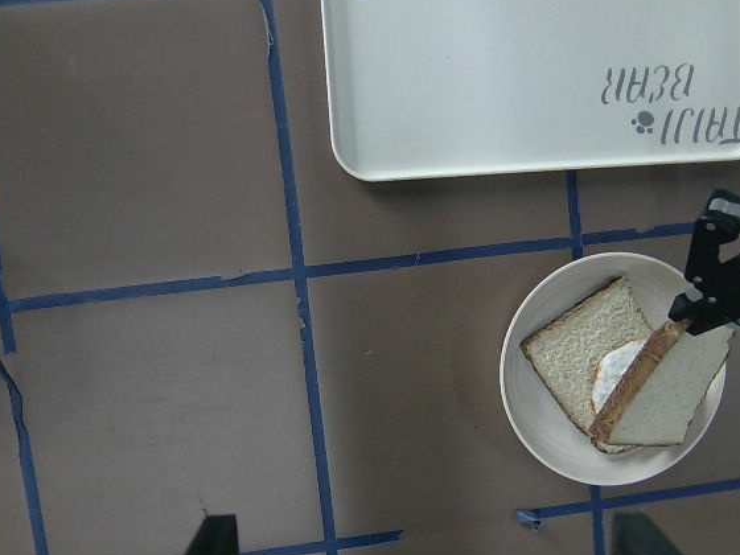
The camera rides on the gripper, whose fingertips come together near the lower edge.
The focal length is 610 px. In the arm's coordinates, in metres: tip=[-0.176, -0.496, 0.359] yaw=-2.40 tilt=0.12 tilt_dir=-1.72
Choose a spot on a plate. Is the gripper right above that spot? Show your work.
Plate: pixel (529, 401)
Where the gripper would land: (351, 362)
Offset right in the picture ~ 0.153 m
Offset up in the picture ~ -0.037 m
Picture right, in the arm's axes = (cos(yaw), sin(yaw)) = (cos(-2.40), sin(-2.40)) = (-0.737, -0.675)
Picture up, in the arm's axes = (-sin(yaw), cos(yaw)) = (0.675, -0.737)
Move = offset right * picture right + offset up * picture up = 0.153 * (-0.737, -0.675) + (-0.037) * (0.675, -0.737) = (-0.138, -0.076) m
New position = tip + move = (-0.176, -0.496) + (-0.138, -0.076) = (-0.314, -0.572) m
Distance to move = sqrt((-0.138)**2 + (-0.076)**2) = 0.158 m
Lined up (within 0.02 m)? 0.158 >= 0.02, so no
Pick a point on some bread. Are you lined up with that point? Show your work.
Bread: pixel (667, 394)
Where the gripper would land: (351, 362)
Offset right in the picture ~ 0.245 m
Offset up in the picture ~ -0.025 m
Picture right, in the arm's axes = (cos(yaw), sin(yaw)) = (cos(-2.40), sin(-2.40)) = (-0.737, -0.675)
Picture up, in the arm's axes = (-sin(yaw), cos(yaw)) = (0.675, -0.737)
Move = offset right * picture right + offset up * picture up = 0.245 * (-0.737, -0.675) + (-0.025) * (0.675, -0.737) = (-0.197, -0.147) m
New position = tip + move = (-0.176, -0.496) + (-0.197, -0.147) = (-0.373, -0.643) m
Distance to move = sqrt((-0.197)**2 + (-0.147)**2) = 0.246 m
Lined up (within 0.02 m)? 0.246 >= 0.02, so no
